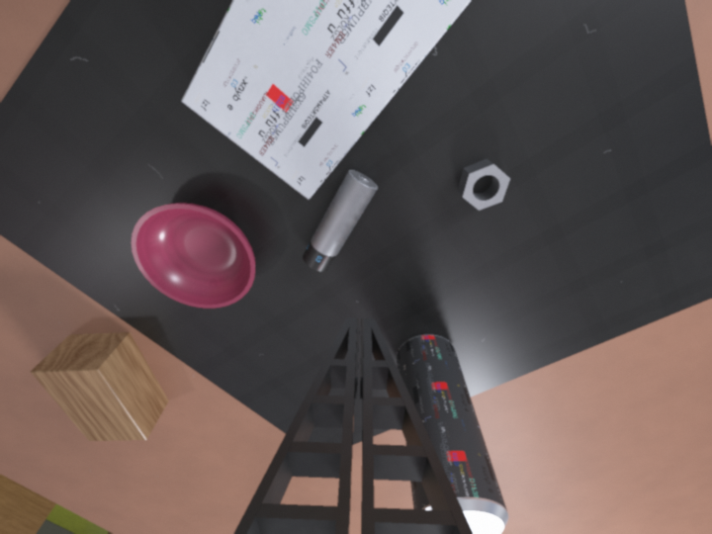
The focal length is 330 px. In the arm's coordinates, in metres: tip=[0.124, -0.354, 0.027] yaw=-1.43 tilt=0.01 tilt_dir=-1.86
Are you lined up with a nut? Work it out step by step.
Nut: pixel (491, 192)
Spot straight below the gripper: (361, 208)
Offset right in the image ≈ 0.084 m
Offset up in the image ≈ 0.016 m
Image right, in the arm's axes = (cos(yaw), sin(yaw)) = (cos(-1.43), sin(-1.43)) = (0.140, -0.990)
Image up, in the arm's axes = (-sin(yaw), cos(yaw)) = (0.990, 0.140)
Move = offset right × image right + offset up × image up = 0.084 × (0.140, -0.990) + 0.016 × (0.990, 0.140) = (0.028, -0.081) m
New position = tip + move = (0.124, -0.354) + (0.028, -0.081) = (0.152, -0.435) m
Length of the move = √(0.028² + (-0.081)²) = 0.086 m
Lined up (within 0.02 m)? 0.086 ≥ 0.02, so no
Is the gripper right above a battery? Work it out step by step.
Battery: pixel (339, 221)
Spot straight below the gripper: (361, 208)
Offset right in the image ≈ -0.014 m
Offset up in the image ≈ 0.000 m
Image right, in the arm's axes = (cos(yaw), sin(yaw)) = (cos(-1.43), sin(-1.43)) = (0.140, -0.990)
Image up, in the arm's axes = (-sin(yaw), cos(yaw)) = (0.990, 0.140)
Move = offset right × image right + offset up × image up = -0.014 × (0.140, -0.990) + 0.000 × (0.990, 0.140) = (-0.002, 0.014) m
New position = tip + move = (0.124, -0.354) + (-0.002, 0.014) = (0.122, -0.340) m
Length of the move = √((-0.002)² + 0.014²) = 0.014 m
Lined up (within 0.02 m)? 0.014 < 0.02, so yes
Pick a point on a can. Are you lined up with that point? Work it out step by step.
Can: pixel (452, 430)
Spot straight below the gripper: (361, 208)
Offset right in the image ≈ 0.061 m
Offset up in the image ≈ -0.112 m
Image right, in the arm's axes = (cos(yaw), sin(yaw)) = (cos(-1.43), sin(-1.43)) = (0.140, -0.990)
Image up, in the arm's axes = (-sin(yaw), cos(yaw)) = (0.990, 0.140)
Move = offset right × image right + offset up × image up = 0.061 × (0.140, -0.990) + (-0.112) × (0.990, 0.140) = (-0.102, -0.076) m
New position = tip + move = (0.124, -0.354) + (-0.102, -0.076) = (0.022, -0.430) m
Length of the move = √((-0.102)² + (-0.076)²) = 0.127 m
Lined up (within 0.02 m)? 0.127 ≥ 0.02, so no
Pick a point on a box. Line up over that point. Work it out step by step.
Box: pixel (311, 75)
Spot straight below the gripper: (361, 208)
Offset right in the image ≈ -0.027 m
Offset up in the image ≈ 0.081 m
Image right, in the arm's axes = (cos(yaw), sin(yaw)) = (cos(-1.43), sin(-1.43)) = (0.140, -0.990)
Image up, in the arm's axes = (-sin(yaw), cos(yaw)) = (0.990, 0.140)
Move = offset right × image right + offset up × image up = -0.027 × (0.140, -0.990) + 0.081 × (0.990, 0.140) = (0.076, 0.038) m
New position = tip + move = (0.124, -0.354) + (0.076, 0.038) = (0.200, -0.316) m
Length of the move = √(0.076² + 0.038²) = 0.085 m
Already lined up (within 0.02 m)? 0.085 ≥ 0.02, so no
